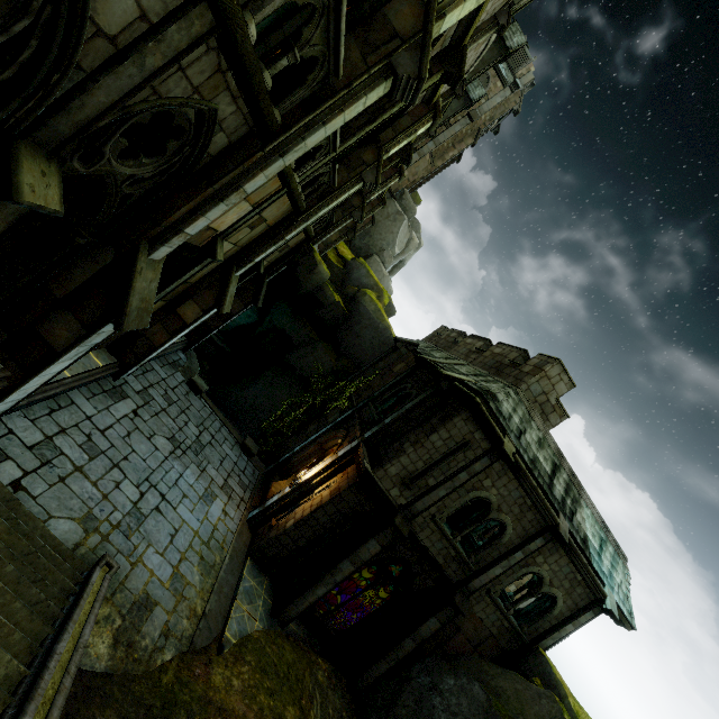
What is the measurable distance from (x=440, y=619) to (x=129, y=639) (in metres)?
9.66

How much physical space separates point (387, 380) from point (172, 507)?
11579 millimetres

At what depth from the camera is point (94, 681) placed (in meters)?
6.77

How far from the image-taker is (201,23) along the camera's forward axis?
3.58m

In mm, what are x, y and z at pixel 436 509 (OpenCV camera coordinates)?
(2646, 5156, 12359)

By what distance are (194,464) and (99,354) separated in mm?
5066

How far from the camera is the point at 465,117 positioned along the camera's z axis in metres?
31.2

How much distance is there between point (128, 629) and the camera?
7.95 m

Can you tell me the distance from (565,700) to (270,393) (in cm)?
1875

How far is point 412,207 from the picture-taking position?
3294cm

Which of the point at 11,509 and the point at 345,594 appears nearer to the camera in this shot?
the point at 11,509

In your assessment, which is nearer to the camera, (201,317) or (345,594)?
(201,317)

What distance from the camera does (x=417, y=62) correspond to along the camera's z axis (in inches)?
239

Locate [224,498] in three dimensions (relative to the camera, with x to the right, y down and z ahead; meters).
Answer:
(-5.23, 5.36, 13.88)

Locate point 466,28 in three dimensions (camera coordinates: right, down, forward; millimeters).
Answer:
(2488, -7672, 8336)

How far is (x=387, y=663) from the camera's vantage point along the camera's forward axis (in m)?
12.4

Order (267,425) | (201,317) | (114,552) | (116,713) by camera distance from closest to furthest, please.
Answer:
(116,713) < (114,552) < (201,317) < (267,425)

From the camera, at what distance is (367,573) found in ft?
69.4

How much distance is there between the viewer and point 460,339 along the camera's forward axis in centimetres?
2297

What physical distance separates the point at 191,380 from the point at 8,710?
43.2ft

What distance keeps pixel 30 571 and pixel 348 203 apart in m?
17.0

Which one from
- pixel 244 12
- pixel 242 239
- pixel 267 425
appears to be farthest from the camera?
pixel 267 425

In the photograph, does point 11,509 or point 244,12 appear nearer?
point 244,12
